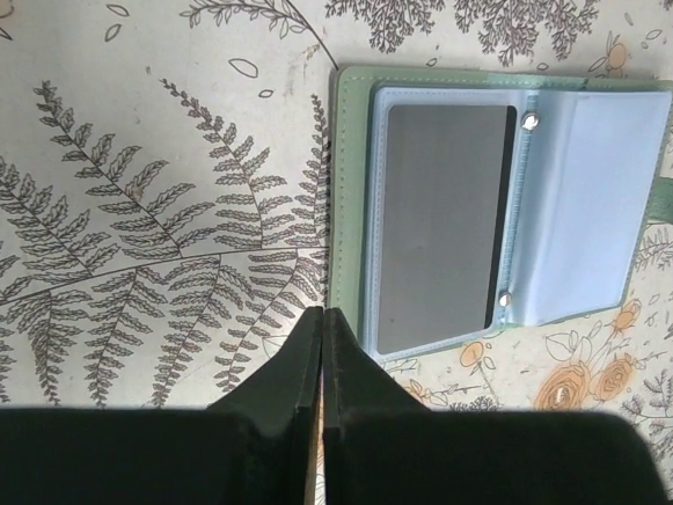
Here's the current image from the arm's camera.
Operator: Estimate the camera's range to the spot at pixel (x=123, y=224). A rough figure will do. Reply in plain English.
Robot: About 14 cm.
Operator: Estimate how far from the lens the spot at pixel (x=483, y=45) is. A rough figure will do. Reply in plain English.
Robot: I'd say 17 cm.
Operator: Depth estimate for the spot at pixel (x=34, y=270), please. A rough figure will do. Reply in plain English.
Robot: I'd estimate 13 cm.
